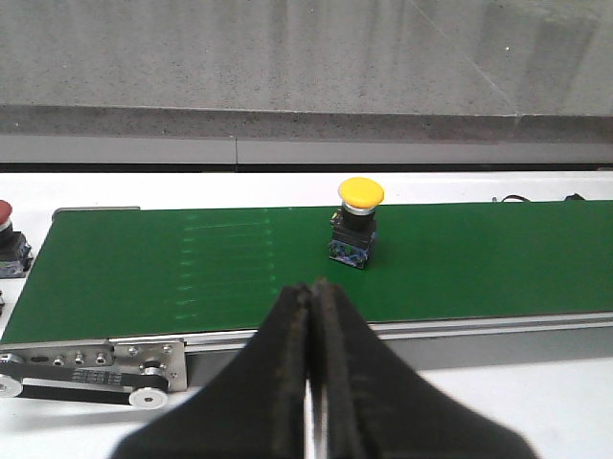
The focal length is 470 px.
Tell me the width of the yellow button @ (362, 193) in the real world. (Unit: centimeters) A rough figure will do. 4 centimeters
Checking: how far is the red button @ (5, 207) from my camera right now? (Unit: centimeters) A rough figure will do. 44 centimeters
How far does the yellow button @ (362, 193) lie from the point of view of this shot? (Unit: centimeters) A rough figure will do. 38 centimeters
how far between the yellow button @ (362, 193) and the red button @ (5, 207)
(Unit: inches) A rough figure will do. 13 inches
